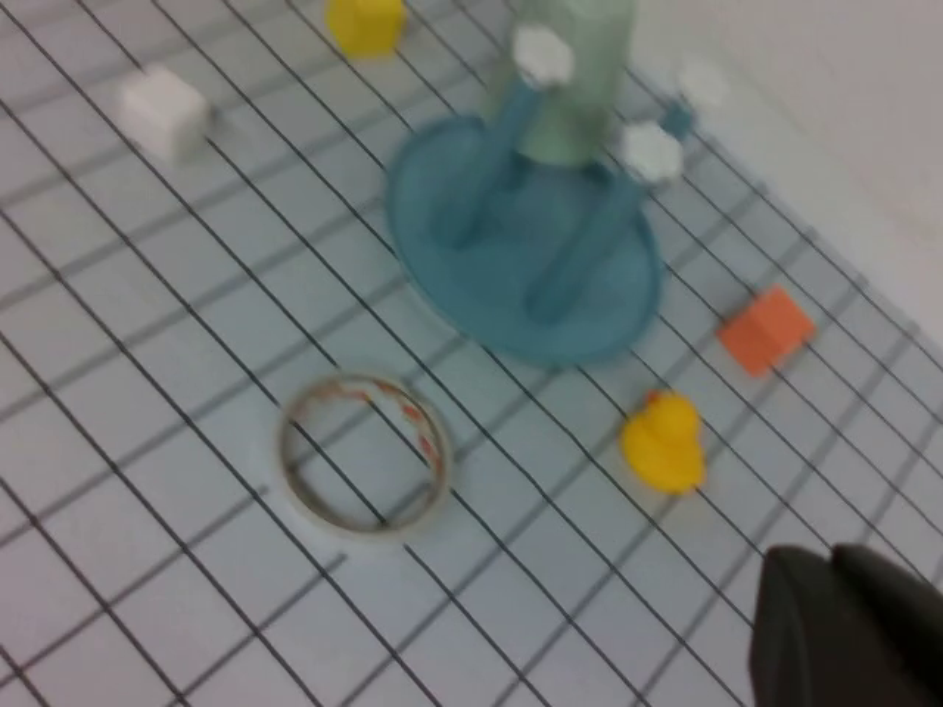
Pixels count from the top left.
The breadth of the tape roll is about 3 inches.
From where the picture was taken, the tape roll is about 18 inches away.
